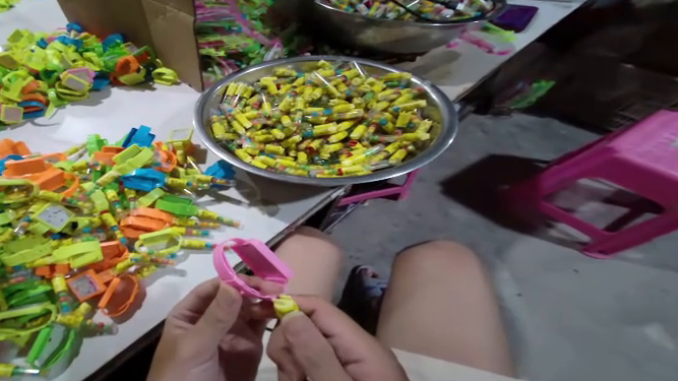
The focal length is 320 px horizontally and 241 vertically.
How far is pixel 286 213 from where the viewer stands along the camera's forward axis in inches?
17.35

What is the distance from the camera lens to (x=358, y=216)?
1116mm

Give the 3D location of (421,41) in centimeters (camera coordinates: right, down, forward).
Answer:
(13.7, -36.0, 66.8)

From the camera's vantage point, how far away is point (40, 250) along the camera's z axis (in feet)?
0.855

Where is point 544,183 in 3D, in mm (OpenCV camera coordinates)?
(507, -24, 1105)

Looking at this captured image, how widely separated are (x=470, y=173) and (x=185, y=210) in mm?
1173

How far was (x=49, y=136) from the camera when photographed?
0.445 m

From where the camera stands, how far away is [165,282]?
339mm

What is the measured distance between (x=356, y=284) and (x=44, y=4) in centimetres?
156.3

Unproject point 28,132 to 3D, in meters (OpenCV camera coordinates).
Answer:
(-0.570, -0.147, 0.440)

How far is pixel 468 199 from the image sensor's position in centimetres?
128.9

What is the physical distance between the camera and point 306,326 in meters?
0.190

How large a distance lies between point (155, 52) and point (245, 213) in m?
0.510

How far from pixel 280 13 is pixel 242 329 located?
0.786 meters

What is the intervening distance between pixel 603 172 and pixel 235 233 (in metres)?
0.977

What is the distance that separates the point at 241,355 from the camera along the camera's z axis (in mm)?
231

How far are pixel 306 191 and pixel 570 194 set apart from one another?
47.52 inches

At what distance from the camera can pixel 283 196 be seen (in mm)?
456
